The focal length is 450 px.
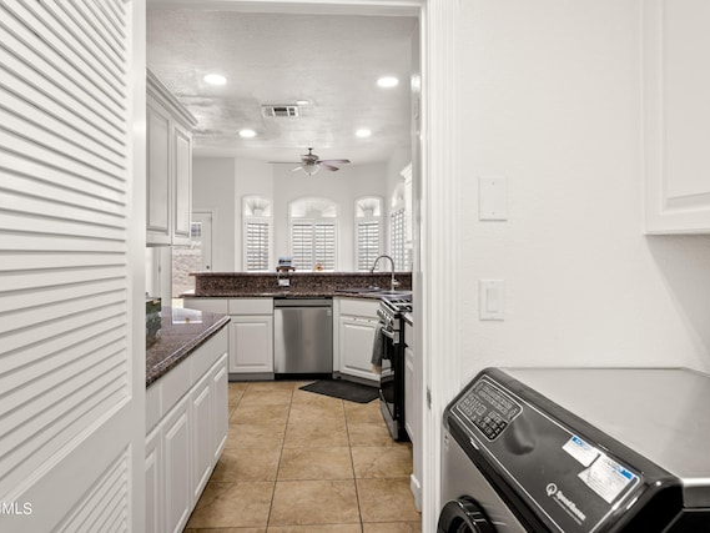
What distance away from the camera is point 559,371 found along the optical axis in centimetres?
129

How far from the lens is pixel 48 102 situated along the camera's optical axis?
750mm

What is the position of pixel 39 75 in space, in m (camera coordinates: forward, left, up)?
(0.72, 0.51, 0.31)

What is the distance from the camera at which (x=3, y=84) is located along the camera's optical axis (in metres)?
0.63

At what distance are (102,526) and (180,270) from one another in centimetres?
770

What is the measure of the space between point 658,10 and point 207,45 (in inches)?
114

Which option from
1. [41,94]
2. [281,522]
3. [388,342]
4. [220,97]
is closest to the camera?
[41,94]

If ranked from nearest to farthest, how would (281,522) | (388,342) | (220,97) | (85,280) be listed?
(85,280) < (281,522) < (388,342) < (220,97)

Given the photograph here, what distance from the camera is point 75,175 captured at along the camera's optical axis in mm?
848

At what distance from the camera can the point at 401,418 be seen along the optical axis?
3.10 metres

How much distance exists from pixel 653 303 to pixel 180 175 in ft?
7.94

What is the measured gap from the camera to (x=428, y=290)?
1.34m

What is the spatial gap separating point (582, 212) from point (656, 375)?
486 millimetres

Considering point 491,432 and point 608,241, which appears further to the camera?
point 608,241

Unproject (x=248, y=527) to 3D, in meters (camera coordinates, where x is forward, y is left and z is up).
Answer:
(2.13, 0.50, -1.24)

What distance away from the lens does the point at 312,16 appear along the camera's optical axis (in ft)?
9.33

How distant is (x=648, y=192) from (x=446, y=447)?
92 cm

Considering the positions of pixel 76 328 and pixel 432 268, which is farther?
pixel 432 268

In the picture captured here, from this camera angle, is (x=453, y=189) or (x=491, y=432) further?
(x=453, y=189)

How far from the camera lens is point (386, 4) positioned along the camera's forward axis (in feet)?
4.53

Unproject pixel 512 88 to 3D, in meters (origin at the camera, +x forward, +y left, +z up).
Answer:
(1.32, -0.45, 0.52)

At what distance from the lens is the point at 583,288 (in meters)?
1.34

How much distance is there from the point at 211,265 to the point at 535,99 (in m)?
6.78
